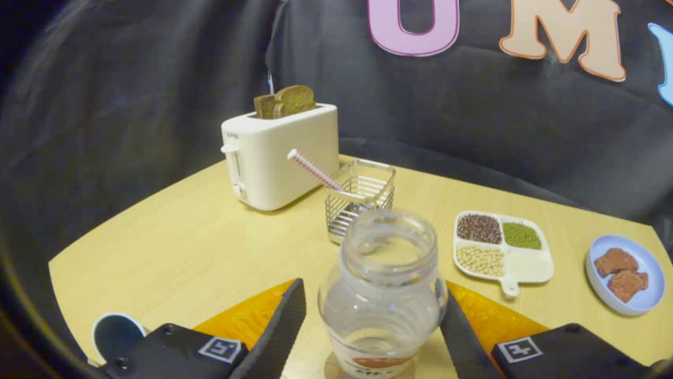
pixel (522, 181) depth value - 55.9 centimetres.
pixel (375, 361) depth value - 11.0 centimetres.
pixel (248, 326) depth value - 9.2 centimetres.
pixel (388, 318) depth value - 10.0 centimetres.
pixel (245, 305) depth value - 11.1 centimetres.
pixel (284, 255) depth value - 33.9 centimetres.
